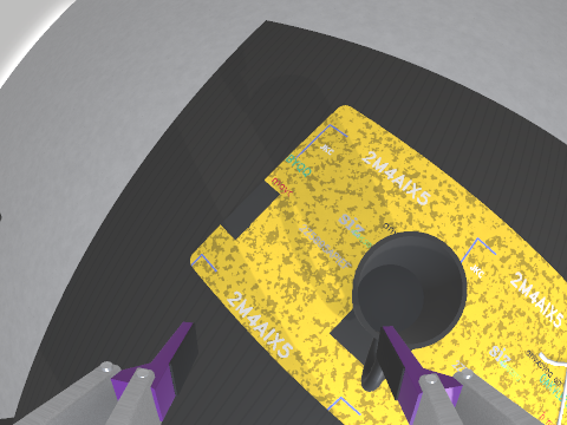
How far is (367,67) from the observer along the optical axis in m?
0.336

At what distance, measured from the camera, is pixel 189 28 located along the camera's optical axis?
1.697 m

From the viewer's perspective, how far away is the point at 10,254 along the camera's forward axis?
4.815 ft

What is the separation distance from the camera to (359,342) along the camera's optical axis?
24.3cm

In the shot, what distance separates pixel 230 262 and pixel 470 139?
278 mm

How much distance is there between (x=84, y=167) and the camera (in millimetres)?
1495

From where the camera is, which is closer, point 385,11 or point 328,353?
point 328,353

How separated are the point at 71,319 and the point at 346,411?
33.8 centimetres

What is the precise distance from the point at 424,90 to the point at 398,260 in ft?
0.676

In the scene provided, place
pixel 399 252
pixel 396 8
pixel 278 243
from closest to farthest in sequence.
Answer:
pixel 399 252 < pixel 278 243 < pixel 396 8

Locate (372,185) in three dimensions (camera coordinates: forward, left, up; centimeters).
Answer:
(28.6, -8.5, 2.5)

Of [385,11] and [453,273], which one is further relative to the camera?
[385,11]

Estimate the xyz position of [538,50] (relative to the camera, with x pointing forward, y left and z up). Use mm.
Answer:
(1134, -1402, 906)

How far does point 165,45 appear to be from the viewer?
1.691m

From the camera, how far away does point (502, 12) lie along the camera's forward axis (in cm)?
126.3

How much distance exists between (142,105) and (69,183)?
622mm

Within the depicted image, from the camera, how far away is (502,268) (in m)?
0.232

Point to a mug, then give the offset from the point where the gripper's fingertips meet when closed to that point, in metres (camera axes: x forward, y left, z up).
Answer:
[408,293], offset (0.109, -0.104, -0.009)
